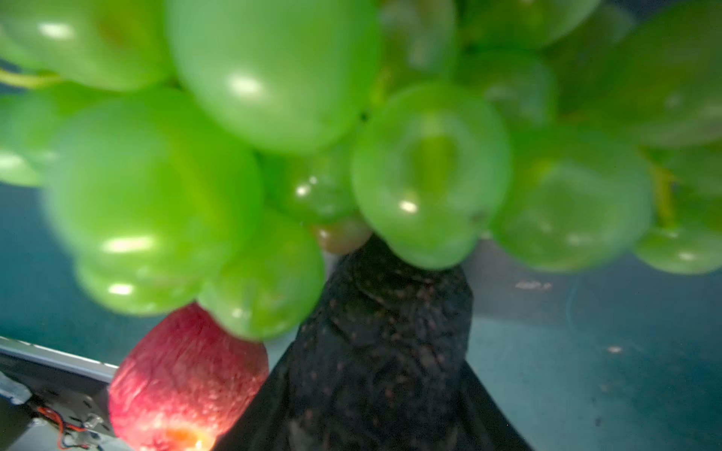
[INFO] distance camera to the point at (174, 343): 0.09 m.
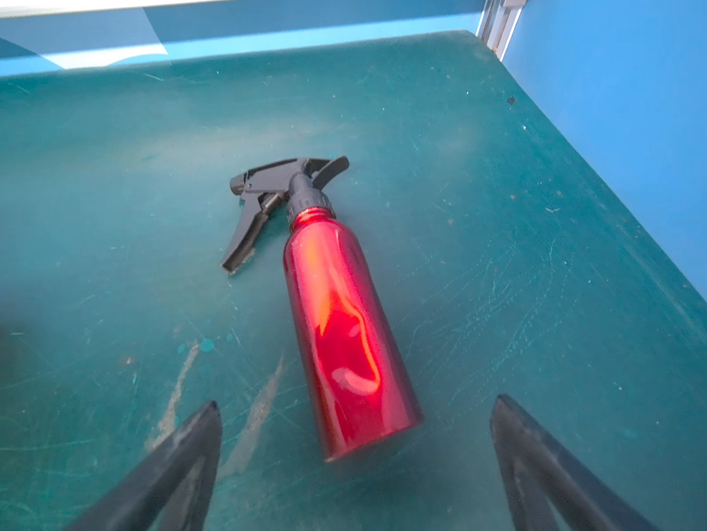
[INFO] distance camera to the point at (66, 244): 0.21 m.
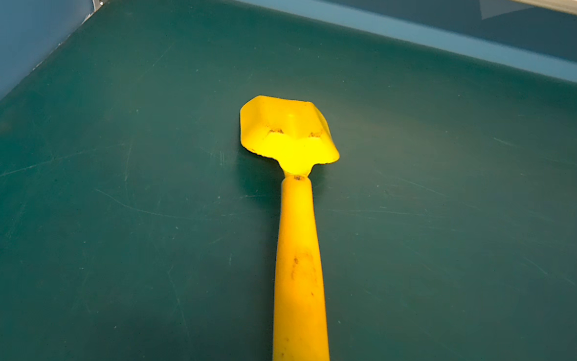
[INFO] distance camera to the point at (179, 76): 0.27 m.
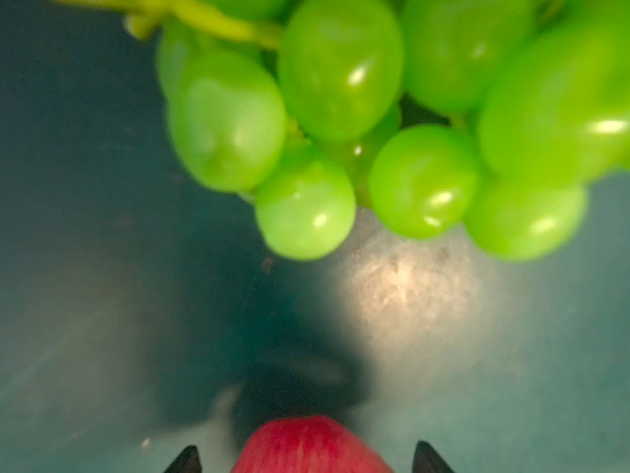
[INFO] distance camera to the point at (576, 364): 0.12 m.
